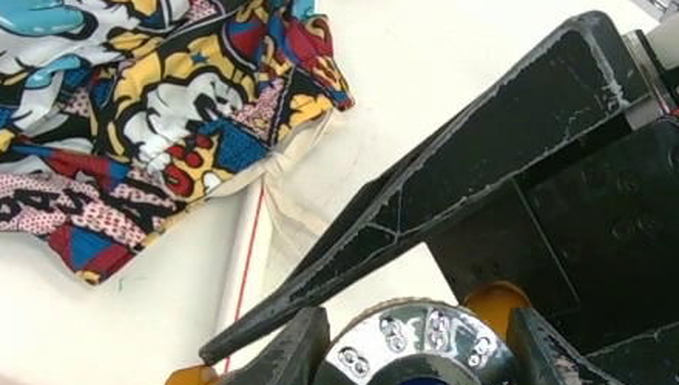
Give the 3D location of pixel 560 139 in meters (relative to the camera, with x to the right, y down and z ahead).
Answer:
(0.047, -0.011, 0.139)

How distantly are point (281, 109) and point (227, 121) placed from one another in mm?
39

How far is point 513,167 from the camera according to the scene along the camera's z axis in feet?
0.477

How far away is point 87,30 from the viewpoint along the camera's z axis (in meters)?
0.489

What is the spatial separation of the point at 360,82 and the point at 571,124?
43.5cm

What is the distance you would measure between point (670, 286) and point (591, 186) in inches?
1.17

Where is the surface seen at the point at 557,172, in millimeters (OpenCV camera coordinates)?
(54, -5, 160)

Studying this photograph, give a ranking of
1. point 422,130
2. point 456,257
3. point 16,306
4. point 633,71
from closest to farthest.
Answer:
point 633,71 → point 456,257 → point 16,306 → point 422,130

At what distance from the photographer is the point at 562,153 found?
15.7cm

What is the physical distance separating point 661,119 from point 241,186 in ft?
1.235

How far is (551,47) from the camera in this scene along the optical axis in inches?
5.35

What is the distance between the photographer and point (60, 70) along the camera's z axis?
0.479 metres

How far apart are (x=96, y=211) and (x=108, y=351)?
0.094 meters

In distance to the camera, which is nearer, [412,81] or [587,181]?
[587,181]

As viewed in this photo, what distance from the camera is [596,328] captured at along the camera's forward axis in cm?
16.5

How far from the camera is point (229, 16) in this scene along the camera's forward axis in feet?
1.614

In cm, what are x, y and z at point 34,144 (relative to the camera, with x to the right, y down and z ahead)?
(-20.6, -3.2, 49.0)

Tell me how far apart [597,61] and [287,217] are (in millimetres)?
375

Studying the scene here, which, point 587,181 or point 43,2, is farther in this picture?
point 43,2

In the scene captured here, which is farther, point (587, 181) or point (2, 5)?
point (2, 5)

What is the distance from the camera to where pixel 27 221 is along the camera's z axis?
1.501 ft

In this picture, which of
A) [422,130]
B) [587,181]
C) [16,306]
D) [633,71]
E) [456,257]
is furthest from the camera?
[422,130]

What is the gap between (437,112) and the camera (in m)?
0.565
